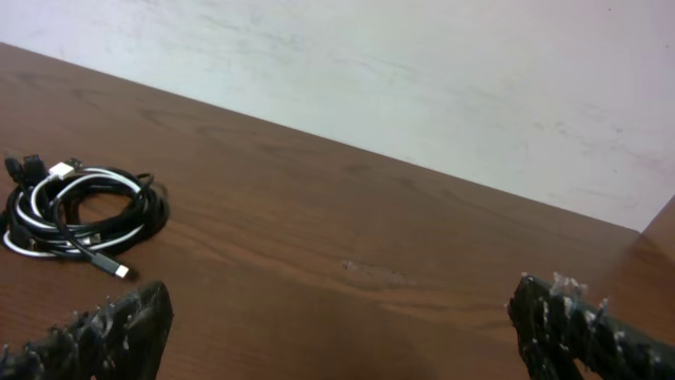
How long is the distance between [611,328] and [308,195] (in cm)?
39.0

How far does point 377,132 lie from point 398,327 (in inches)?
14.34

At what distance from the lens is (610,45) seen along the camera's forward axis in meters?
0.491

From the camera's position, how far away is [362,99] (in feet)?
1.862

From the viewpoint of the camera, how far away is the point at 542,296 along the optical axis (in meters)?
0.082

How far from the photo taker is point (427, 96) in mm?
553

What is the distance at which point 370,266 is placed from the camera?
1.187ft

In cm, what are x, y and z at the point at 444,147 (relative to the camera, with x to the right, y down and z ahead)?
(19.1, -7.2, 59.3)

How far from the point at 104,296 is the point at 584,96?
2.185ft

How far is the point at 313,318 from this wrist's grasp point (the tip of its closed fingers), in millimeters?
210

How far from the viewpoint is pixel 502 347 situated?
31.2 centimetres

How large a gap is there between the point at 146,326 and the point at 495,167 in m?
0.617

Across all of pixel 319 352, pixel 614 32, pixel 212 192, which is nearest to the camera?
pixel 319 352

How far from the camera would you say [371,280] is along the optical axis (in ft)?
1.133

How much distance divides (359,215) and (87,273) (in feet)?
0.931

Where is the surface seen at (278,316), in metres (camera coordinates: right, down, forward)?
(-0.046, 0.106, 0.283)

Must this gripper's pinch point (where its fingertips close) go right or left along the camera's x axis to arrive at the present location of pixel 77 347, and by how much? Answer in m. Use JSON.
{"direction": "left", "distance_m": 0.048}

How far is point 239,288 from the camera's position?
0.297 m

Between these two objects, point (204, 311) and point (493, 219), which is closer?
point (204, 311)

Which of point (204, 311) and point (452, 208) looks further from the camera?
point (452, 208)

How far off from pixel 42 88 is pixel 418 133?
590mm

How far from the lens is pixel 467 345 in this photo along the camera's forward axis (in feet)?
0.998

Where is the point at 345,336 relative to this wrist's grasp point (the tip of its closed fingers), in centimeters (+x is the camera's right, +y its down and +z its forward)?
(0.9, 8.8, 18.9)

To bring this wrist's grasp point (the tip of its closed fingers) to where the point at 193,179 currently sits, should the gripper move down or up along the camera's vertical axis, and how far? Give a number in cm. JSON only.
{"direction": "up", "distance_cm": 4.5}

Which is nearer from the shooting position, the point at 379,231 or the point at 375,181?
the point at 379,231

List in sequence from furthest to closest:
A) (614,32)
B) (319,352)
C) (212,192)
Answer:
(614,32) > (212,192) > (319,352)

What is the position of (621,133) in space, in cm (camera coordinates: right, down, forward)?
(46.5, -8.9, 54.8)
